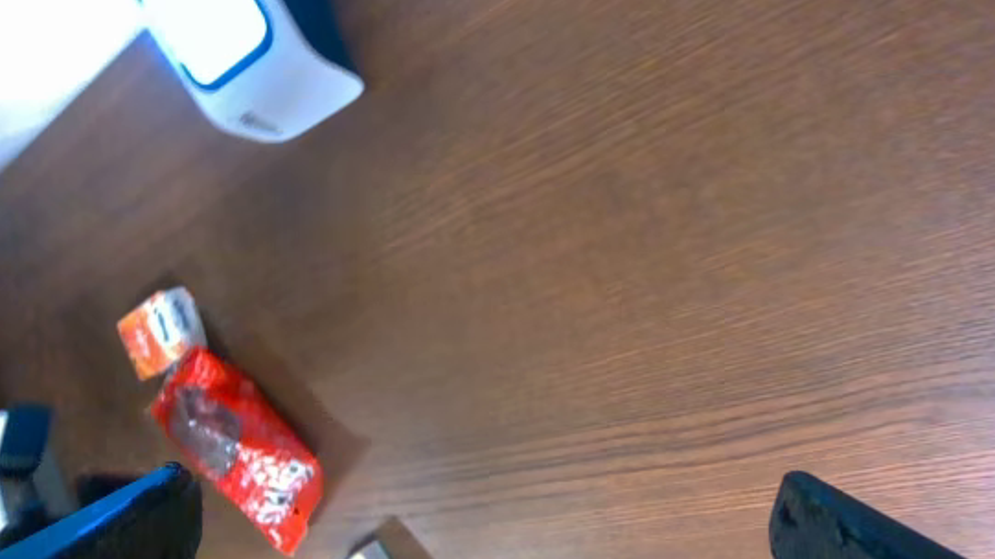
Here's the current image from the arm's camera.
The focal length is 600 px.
[request] Fingertips to the scanner: how far (cm)? Leave out the unit.
[reply] 32.3
